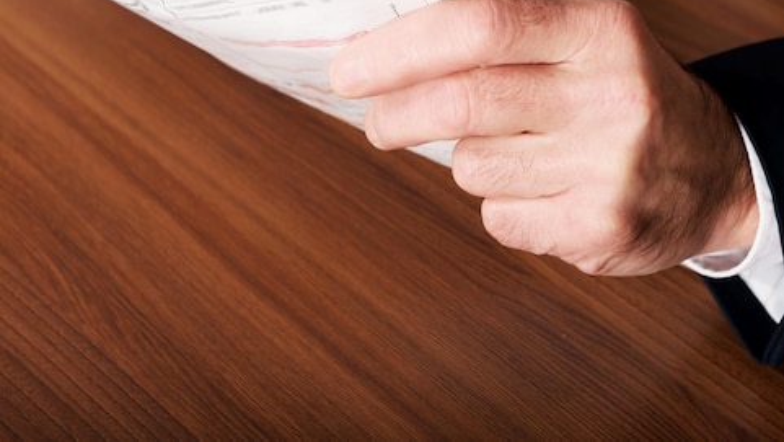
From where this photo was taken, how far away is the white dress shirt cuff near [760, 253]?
51.8 centimetres

